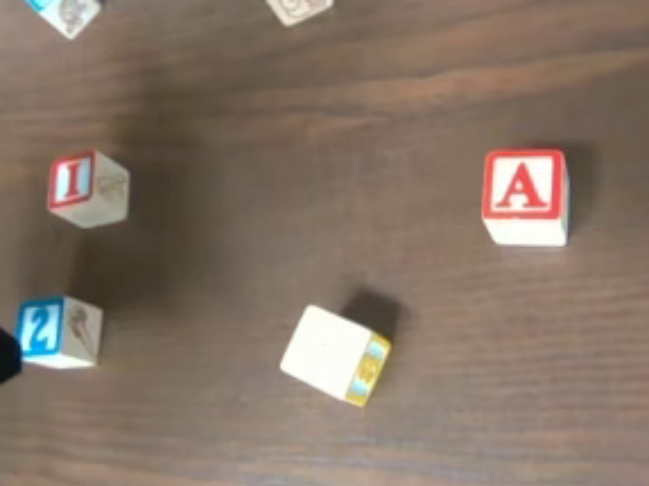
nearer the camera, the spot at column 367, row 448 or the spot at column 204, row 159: The spot at column 367, row 448.
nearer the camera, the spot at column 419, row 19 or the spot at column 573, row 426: The spot at column 573, row 426.
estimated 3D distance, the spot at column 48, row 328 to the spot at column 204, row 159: 4.6 in.
